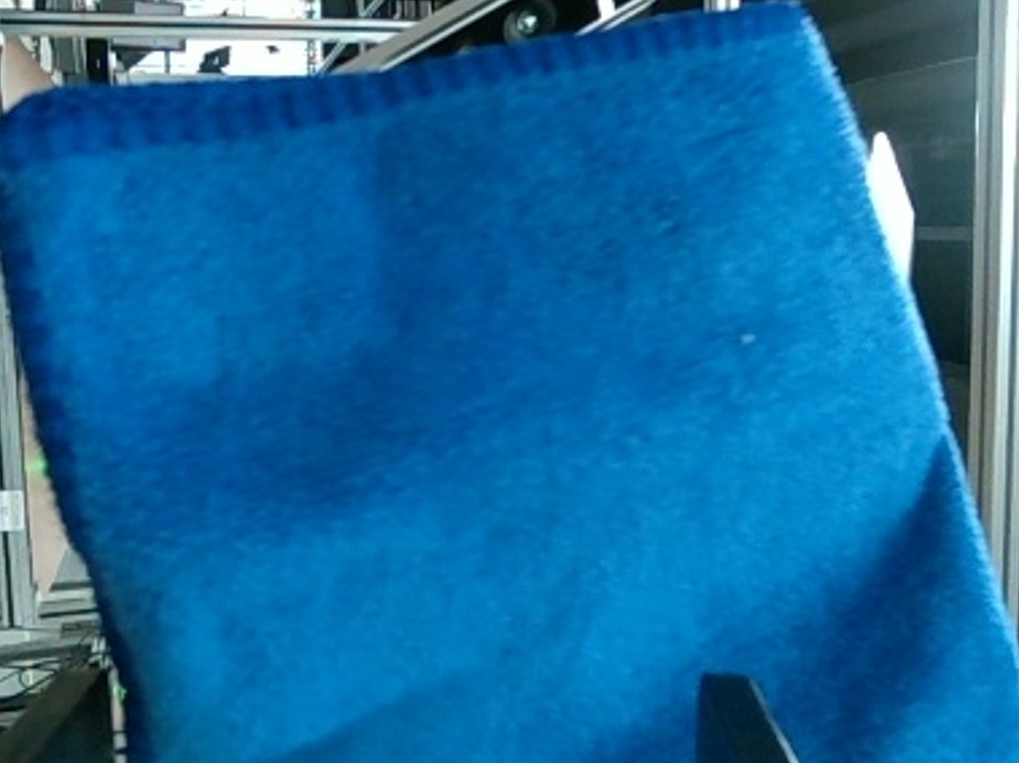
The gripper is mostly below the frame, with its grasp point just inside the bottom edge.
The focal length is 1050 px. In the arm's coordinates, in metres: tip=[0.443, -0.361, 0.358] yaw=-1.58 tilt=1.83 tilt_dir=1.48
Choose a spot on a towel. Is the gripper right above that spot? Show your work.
Towel: at (491, 500)
Going straight down, the gripper lands: left of the image
Gap right in the image ≈ 0.000 m
Gap up in the image ≈ -0.038 m
Image right, in the arm's axes = (cos(yaw), sin(yaw)) = (cos(-1.58), sin(-1.58)) = (-0.009, -1.000)
Image up, in the arm's axes = (-sin(yaw), cos(yaw)) = (1.000, -0.009)
Move = gap right · image right + gap up · image up = 0.000 · (-0.009, -1.000) + (-0.038) · (1.000, -0.009) = (-0.038, 0.000) m
Target = tip + move = (0.443, -0.361) + (-0.038, 0.000) = (0.405, -0.361) m
Length of the move = √((-0.038)² + 0.000²) = 0.038 m
Lined up (within 0.02 m)? 0.038 ≥ 0.02, so no
